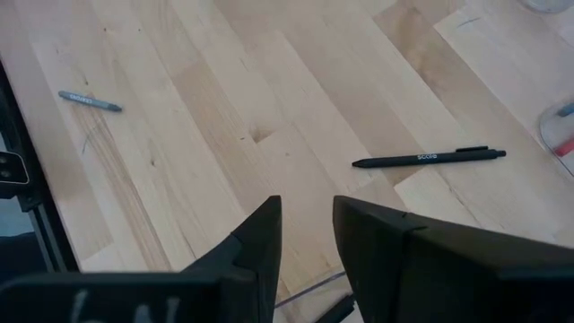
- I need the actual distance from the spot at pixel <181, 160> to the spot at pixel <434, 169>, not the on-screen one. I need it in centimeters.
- 26.6 cm
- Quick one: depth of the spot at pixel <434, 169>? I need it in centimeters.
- 29.2 cm
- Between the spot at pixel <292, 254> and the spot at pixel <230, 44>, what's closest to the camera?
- The spot at pixel <292, 254>
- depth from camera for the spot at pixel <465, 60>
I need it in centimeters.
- 31.2 cm
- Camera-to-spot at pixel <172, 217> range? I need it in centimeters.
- 31.5 cm
